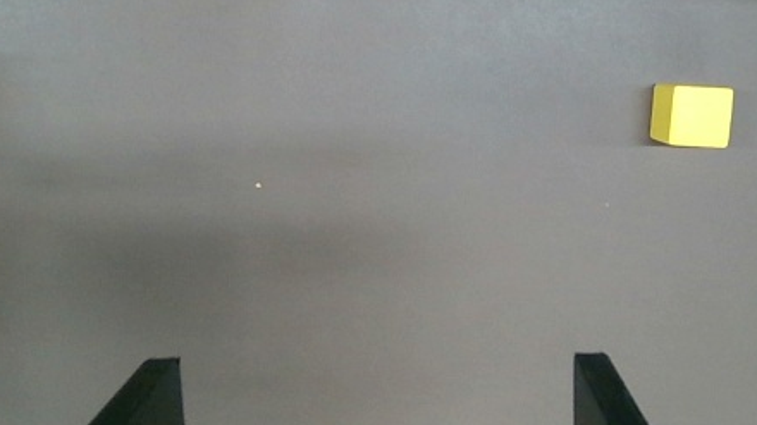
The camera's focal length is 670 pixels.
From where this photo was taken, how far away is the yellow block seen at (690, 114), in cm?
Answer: Relative to the camera, the yellow block seen at (690, 114) sits at a depth of 54.4 centimetres.
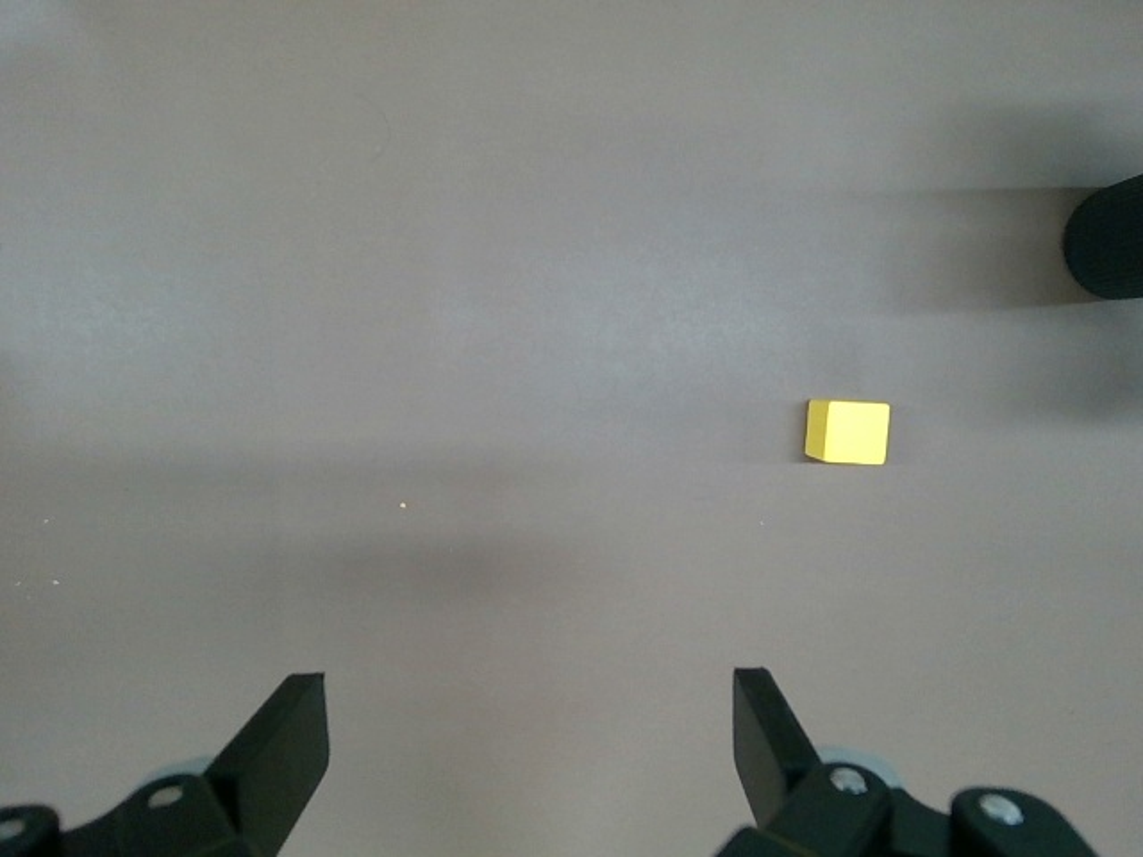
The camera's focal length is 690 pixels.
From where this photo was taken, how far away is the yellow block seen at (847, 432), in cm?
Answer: Relative to the camera, the yellow block seen at (847, 432) sits at a depth of 55.1 centimetres.
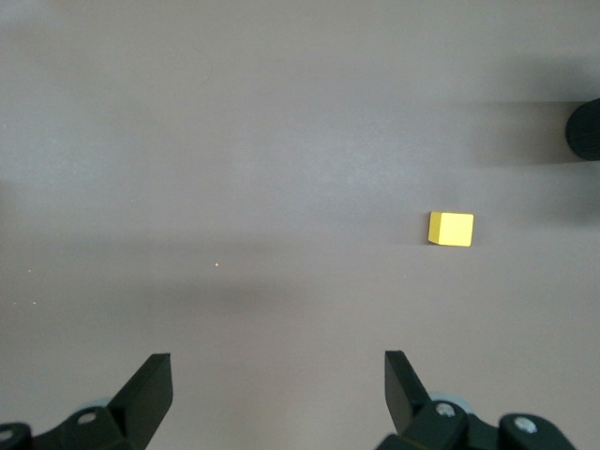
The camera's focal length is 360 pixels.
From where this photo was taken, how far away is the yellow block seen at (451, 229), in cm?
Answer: Relative to the camera, the yellow block seen at (451, 229) sits at a depth of 55.0 centimetres.
